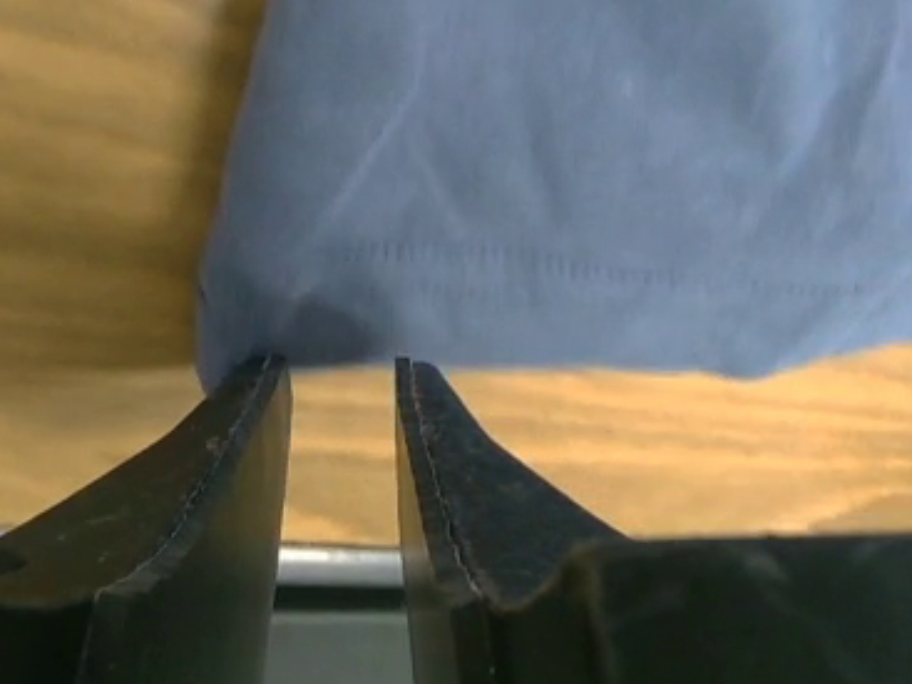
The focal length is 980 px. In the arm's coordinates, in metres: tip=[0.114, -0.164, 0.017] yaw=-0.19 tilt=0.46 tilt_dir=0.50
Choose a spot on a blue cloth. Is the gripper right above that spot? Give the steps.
Blue cloth: pixel (714, 31)
Going straight down, the gripper lands at: (324, 353)
Offset right in the picture ~ 0.060 m
Offset up in the picture ~ 0.046 m
Picture right, in the arm's axes = (cos(yaw), sin(yaw)) = (cos(-0.19), sin(-0.19)) = (0.982, -0.189)
Picture up, in the arm's axes = (-sin(yaw), cos(yaw)) = (0.189, 0.982)
Move = offset right * picture right + offset up * picture up = 0.060 * (0.982, -0.189) + 0.046 * (0.189, 0.982) = (0.068, 0.034) m
Target = tip + move = (0.114, -0.164) + (0.068, 0.034) = (0.182, -0.130) m
Distance to move = sqrt(0.068**2 + 0.034**2) = 0.076 m
Lined up (within 0.02 m)? 0.076 >= 0.02, so no
